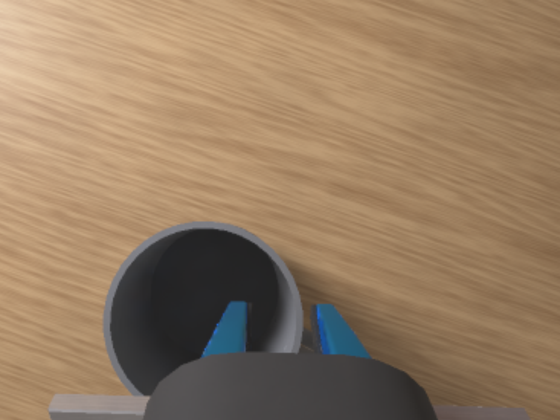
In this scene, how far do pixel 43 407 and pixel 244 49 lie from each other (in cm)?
26.2

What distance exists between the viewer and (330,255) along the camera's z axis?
330 mm

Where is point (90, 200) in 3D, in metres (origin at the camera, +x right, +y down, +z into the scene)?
(-0.123, -0.006, 0.318)

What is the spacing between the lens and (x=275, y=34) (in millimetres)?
331

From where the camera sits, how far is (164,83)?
324 millimetres

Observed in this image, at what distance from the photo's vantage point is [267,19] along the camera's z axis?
33.1 cm

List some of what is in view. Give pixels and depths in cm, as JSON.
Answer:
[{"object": "mug", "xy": [196, 300], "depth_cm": 31.8}]

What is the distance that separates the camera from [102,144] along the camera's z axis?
0.320m

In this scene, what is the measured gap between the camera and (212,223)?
220 millimetres

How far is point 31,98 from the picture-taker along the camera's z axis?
0.317 metres

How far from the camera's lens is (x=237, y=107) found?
0.327 m

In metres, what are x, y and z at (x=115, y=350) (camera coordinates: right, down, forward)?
(-0.072, 0.061, 0.217)

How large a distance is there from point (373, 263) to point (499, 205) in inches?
3.62
